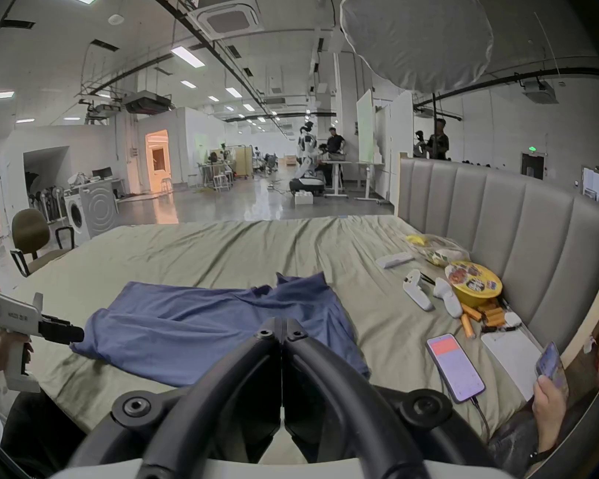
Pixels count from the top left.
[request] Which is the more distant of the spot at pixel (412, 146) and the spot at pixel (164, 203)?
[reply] The spot at pixel (164, 203).
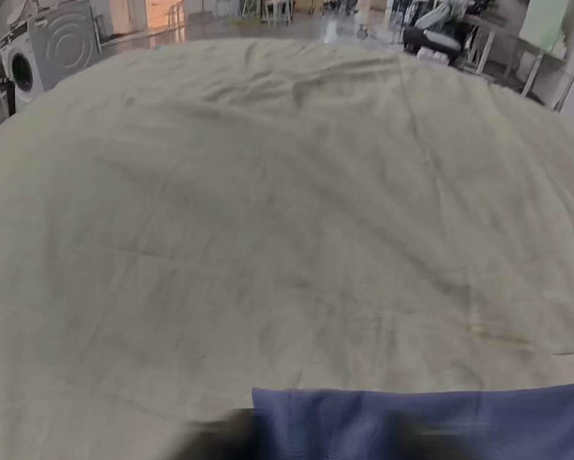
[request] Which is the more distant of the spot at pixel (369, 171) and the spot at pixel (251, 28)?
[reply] The spot at pixel (251, 28).
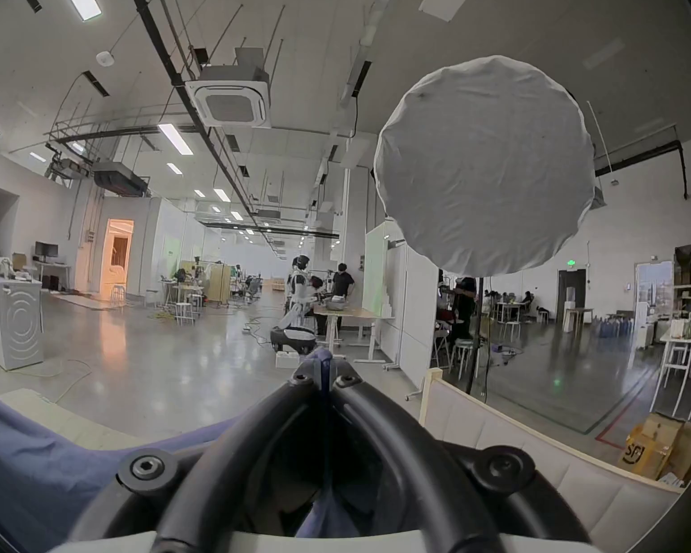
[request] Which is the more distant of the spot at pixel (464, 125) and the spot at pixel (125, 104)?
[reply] The spot at pixel (125, 104).
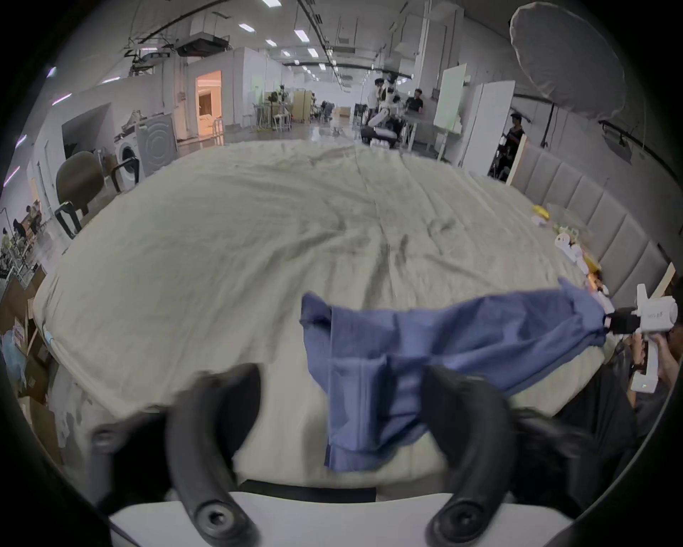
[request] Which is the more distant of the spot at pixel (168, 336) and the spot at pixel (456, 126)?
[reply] The spot at pixel (456, 126).
